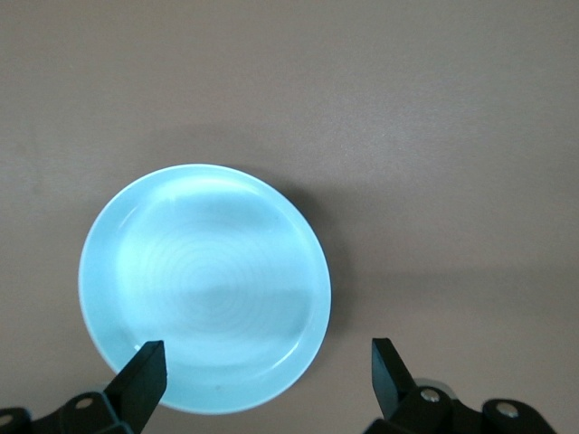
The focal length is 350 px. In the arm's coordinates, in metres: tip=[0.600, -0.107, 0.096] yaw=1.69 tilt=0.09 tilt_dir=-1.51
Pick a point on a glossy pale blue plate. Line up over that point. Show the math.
Glossy pale blue plate: at (202, 261)
Where the gripper would land: (289, 280)
Error right in the picture ~ -0.069 m
Error up in the picture ~ 0.014 m
Picture right, in the arm's axes = (cos(yaw), sin(yaw)) = (cos(1.69), sin(1.69)) = (-0.119, 0.993)
Picture up, in the arm's axes = (-sin(yaw), cos(yaw)) = (-0.993, -0.119)
Move = error right * picture right + error up * picture up = -0.069 * (-0.119, 0.993) + 0.014 * (-0.993, -0.119) = (-0.006, -0.070) m
Target = tip + move = (0.600, -0.107) + (-0.006, -0.070) = (0.594, -0.177) m
Length of the move = sqrt((-0.006)**2 + (-0.070)**2) = 0.070 m
Already lined up (within 0.02 m)? 0.070 >= 0.02, so no
